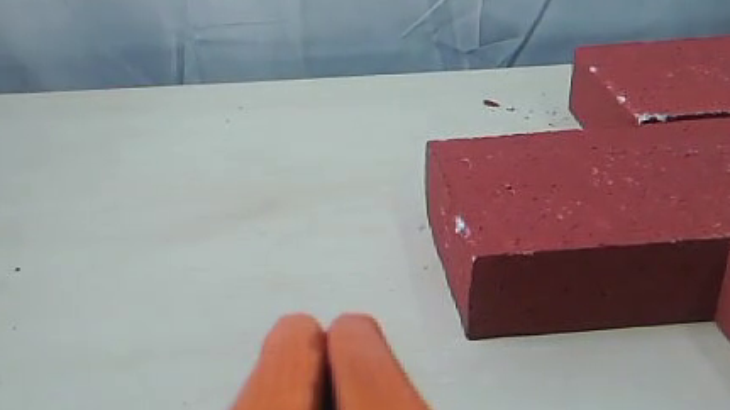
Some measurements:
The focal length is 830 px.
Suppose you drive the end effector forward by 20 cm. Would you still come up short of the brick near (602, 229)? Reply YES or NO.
YES.
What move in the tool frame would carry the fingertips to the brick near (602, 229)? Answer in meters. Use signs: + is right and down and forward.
[0.135, 0.099, 0.260]
